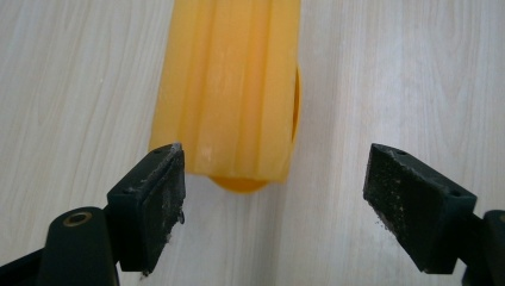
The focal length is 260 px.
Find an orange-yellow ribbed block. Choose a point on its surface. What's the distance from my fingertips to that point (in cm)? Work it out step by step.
Where the fingertips would meet: at (274, 160), depth ~ 11.4 cm
Orange-yellow ribbed block: at (225, 112), depth ~ 12.7 cm
Ahead = object depth - fingertip depth = 12.7 - 11.4 = 1.3 cm
Right of the fingertips ~ -2.3 cm
Down from the fingertips ~ -2.2 cm
Total distance = sqrt(ahead**2 + right**2 + down**2) = sqrt(1.3**2 + (-2.3)**2 + (-2.2)**2) = 3.4 cm
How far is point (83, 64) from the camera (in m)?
0.247
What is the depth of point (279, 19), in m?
0.134
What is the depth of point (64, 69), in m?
0.249
